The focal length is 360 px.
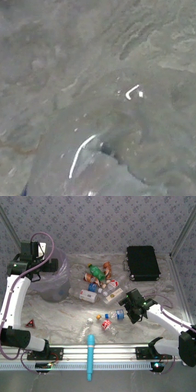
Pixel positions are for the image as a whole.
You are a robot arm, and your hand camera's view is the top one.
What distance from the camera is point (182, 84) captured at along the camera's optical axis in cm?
12.5

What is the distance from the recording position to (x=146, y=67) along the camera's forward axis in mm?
128

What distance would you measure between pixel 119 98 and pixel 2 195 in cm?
8.8

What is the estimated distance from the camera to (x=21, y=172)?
0.168 meters

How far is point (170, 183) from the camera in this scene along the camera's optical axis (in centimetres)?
13.9

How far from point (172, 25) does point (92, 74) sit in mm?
35

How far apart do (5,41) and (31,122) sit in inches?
1.43

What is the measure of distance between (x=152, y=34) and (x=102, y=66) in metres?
0.022

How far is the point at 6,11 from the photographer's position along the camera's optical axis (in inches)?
5.54

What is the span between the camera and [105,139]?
0.466 ft

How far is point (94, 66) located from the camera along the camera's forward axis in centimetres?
13.5

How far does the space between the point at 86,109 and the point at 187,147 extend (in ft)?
0.134

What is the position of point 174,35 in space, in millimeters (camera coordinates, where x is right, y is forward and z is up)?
(25, 120, 20)

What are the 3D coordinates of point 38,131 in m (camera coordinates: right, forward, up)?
(-0.026, 0.156, -0.015)

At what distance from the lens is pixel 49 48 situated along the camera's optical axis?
0.139 m

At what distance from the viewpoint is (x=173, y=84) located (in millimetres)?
126

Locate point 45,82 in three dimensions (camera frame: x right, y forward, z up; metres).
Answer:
(-0.021, 0.145, 0.006)
